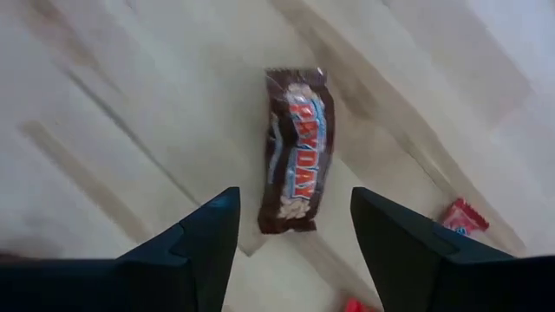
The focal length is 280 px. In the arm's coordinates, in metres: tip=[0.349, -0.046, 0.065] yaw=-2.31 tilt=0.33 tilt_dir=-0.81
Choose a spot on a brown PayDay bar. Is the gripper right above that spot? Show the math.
Brown PayDay bar: at (297, 149)
Spot straight below the gripper: (294, 188)
Gap right in the picture ~ 0.002 m
Gap up in the picture ~ 0.022 m
Picture right, in the arm's axes = (cos(yaw), sin(yaw)) = (cos(-2.31), sin(-2.31)) = (-0.674, -0.739)
Picture up, in the arm's axes = (-sin(yaw), cos(yaw)) = (0.739, -0.674)
Move = gap right * picture right + gap up * picture up = 0.002 * (-0.674, -0.739) + 0.022 * (0.739, -0.674) = (0.015, -0.016) m
Target = tip + move = (0.349, -0.046) + (0.015, -0.016) = (0.364, -0.062) m
Distance to move = sqrt(0.015**2 + (-0.016)**2) = 0.022 m
Lined up (within 0.02 m)? 0.022 >= 0.02, so no
